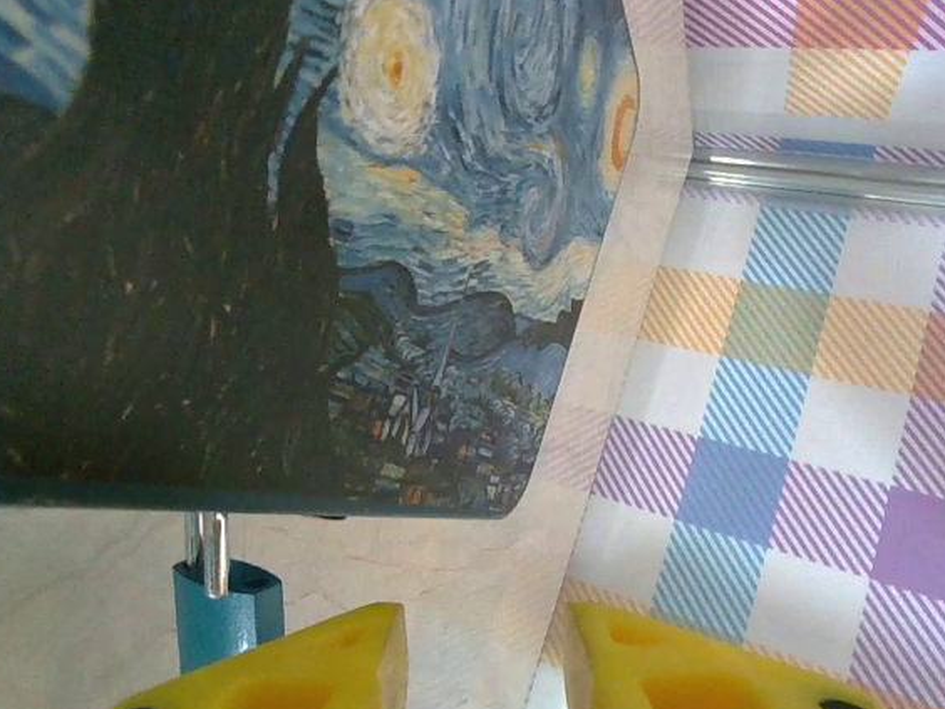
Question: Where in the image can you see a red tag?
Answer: This photo doesn't show any red tag.

Question: Where in the image do you see the padlock, and how far from the camera (in m)?
Answer: <222, 600>, 0.115 m

